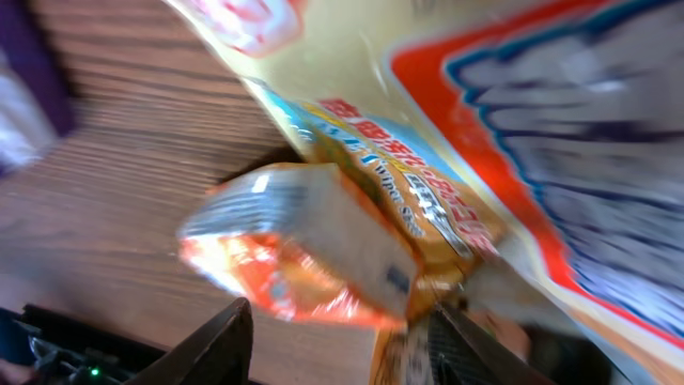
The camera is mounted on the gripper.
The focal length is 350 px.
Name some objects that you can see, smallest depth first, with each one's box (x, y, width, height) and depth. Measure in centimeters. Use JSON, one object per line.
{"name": "orange snack packet", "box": [180, 164, 242, 163], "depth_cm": 9.3}
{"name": "purple and white package", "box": [0, 0, 75, 176], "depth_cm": 11.3}

